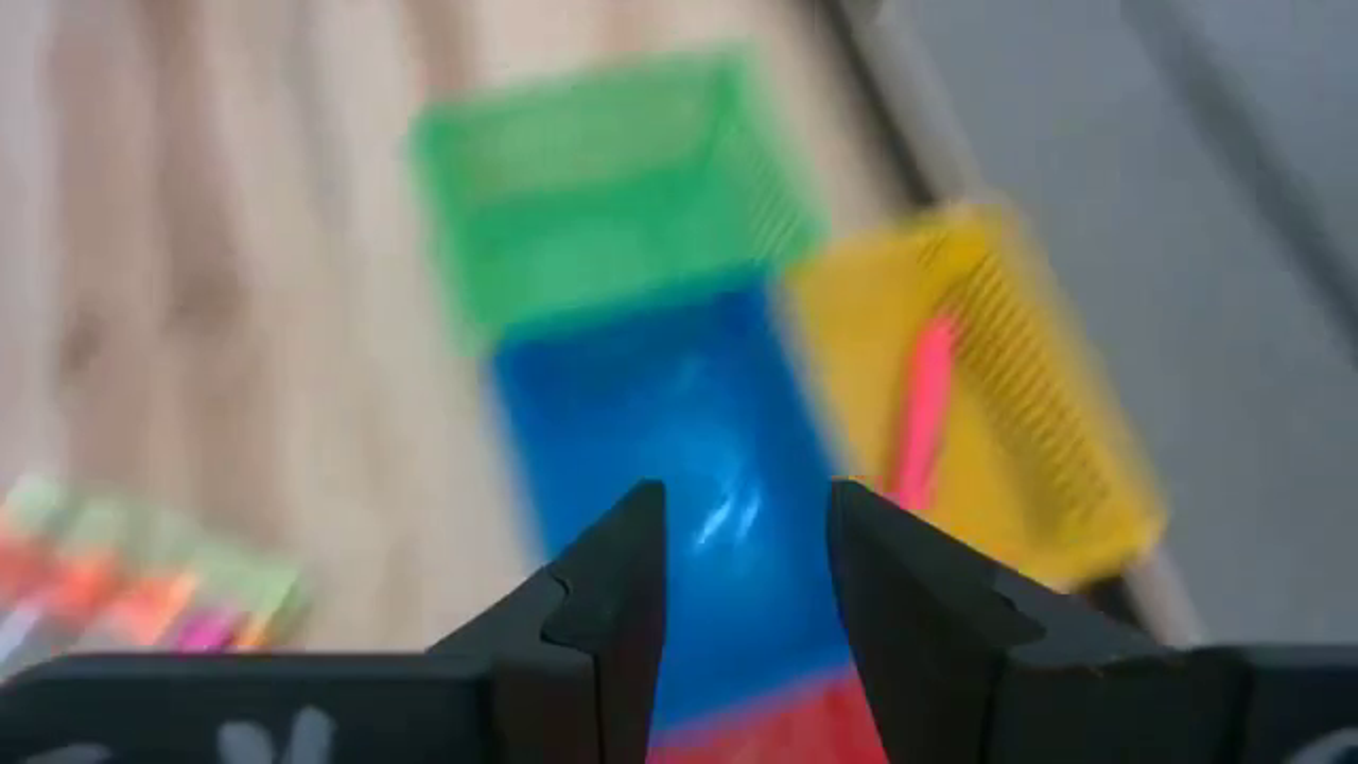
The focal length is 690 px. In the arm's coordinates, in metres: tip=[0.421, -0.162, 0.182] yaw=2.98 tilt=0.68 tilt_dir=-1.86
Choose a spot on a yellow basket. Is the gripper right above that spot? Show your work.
Yellow basket: pixel (1049, 497)
Going straight down, the gripper lands at: (661, 571)
Gap right in the image ≈ 0.173 m
Gap up in the image ≈ 0.032 m
Image right, in the arm's axes = (cos(yaw), sin(yaw)) = (cos(2.98), sin(2.98)) = (-0.987, 0.161)
Image up, in the arm's axes = (-sin(yaw), cos(yaw)) = (-0.161, -0.987)
Move = gap right × image right + gap up × image up = 0.173 × (-0.987, 0.161) + 0.032 × (-0.161, -0.987) = (-0.176, -0.004) m
Goal = tip + move = (0.421, -0.162) + (-0.176, -0.004) = (0.245, -0.166) m
Length of the move = √((-0.176)² + (-0.004)²) = 0.176 m
Lined up (within 0.02 m)? 0.176 ≥ 0.02, so no
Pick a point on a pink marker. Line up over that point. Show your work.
Pink marker: pixel (930, 359)
Going straight down, the gripper lands at: (661, 571)
Gap right in the image ≈ 0.127 m
Gap up in the image ≈ 0.099 m
Image right, in the arm's axes = (cos(yaw), sin(yaw)) = (cos(2.98), sin(2.98)) = (-0.987, 0.161)
Image up, in the arm's axes = (-sin(yaw), cos(yaw)) = (-0.161, -0.987)
Move = gap right × image right + gap up × image up = 0.127 × (-0.987, 0.161) + 0.099 × (-0.161, -0.987) = (-0.141, -0.077) m
Goal = tip + move = (0.421, -0.162) + (-0.141, -0.077) = (0.280, -0.239) m
Length of the move = √((-0.141)² + (-0.077)²) = 0.161 m
Lined up before moving (within 0.02 m)? 0.161 ≥ 0.02, so no
